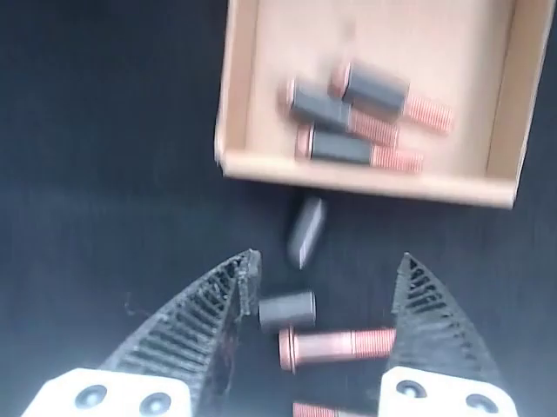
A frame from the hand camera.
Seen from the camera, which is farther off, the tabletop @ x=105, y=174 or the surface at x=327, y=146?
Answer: The tabletop @ x=105, y=174.
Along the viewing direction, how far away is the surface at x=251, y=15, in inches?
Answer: Roughly 8.9 in.
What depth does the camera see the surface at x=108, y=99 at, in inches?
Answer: Roughly 10.7 in.
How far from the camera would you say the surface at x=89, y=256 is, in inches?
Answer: Roughly 11.2 in.
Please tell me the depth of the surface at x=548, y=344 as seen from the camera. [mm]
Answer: Roughly 242 mm.
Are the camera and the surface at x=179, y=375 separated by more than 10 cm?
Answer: No.
